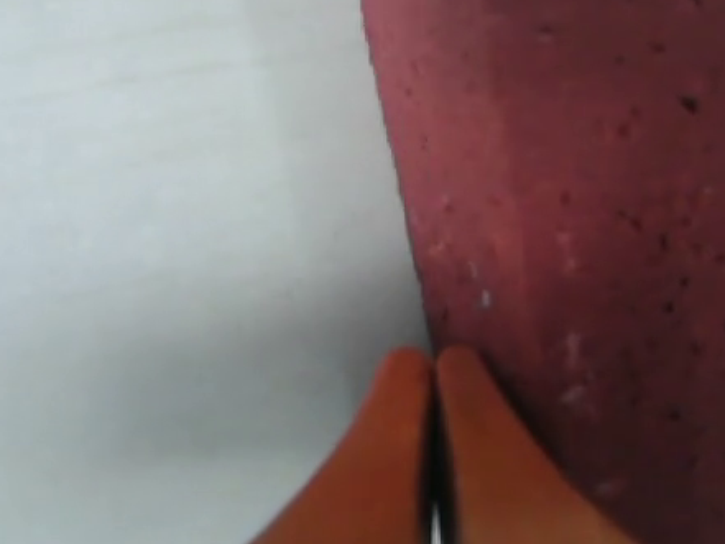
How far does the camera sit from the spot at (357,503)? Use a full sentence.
The estimated depth of the spot at (357,503) from the camera is 8.0 cm.

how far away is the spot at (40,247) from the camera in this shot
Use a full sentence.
From the lens, the spot at (40,247) is about 12.4 cm away.

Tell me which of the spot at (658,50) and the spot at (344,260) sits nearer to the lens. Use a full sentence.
Between the spot at (344,260) and the spot at (658,50), the nearer to the camera turns out to be the spot at (658,50).

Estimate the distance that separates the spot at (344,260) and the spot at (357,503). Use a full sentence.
The Euclidean distance from the spot at (344,260) to the spot at (357,503) measures 6.2 cm.

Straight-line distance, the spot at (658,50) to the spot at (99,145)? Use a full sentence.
The spot at (99,145) lies at a distance from the spot at (658,50) of about 8.0 cm.

